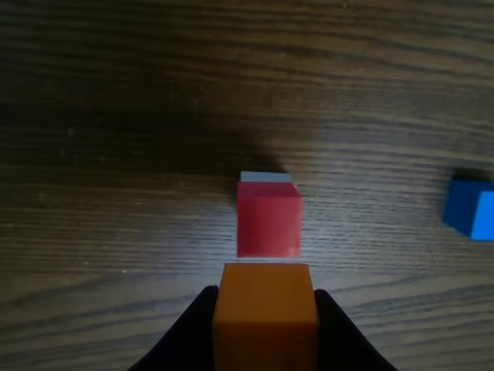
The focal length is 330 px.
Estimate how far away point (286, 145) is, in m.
0.179
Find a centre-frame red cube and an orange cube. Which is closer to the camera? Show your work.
Centre-frame red cube: pixel (269, 218), depth ≈ 12.7 cm
Orange cube: pixel (263, 316), depth ≈ 8.1 cm
Depths: 8.1 < 12.7
Closer: orange cube
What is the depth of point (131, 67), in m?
0.164
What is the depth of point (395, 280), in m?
0.202
